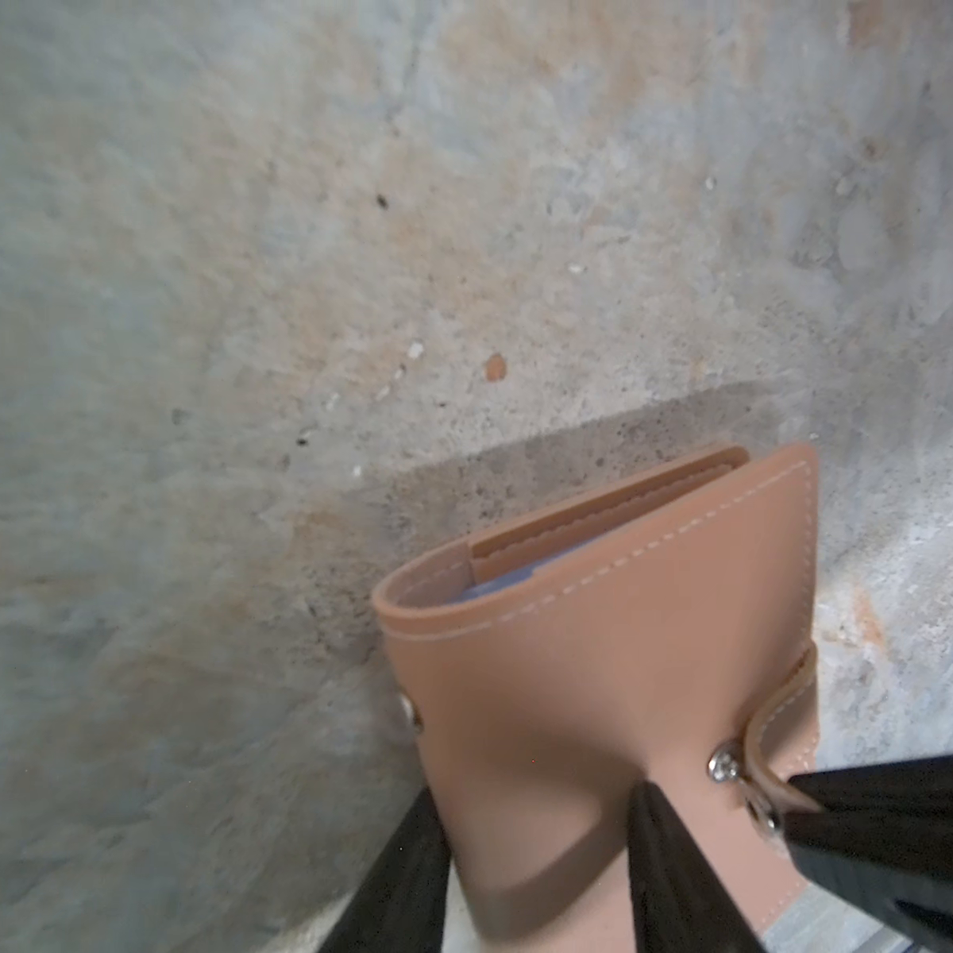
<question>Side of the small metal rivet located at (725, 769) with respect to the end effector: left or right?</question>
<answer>right</answer>
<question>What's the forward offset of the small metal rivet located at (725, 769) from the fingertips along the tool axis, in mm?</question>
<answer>approx. 10 mm</answer>
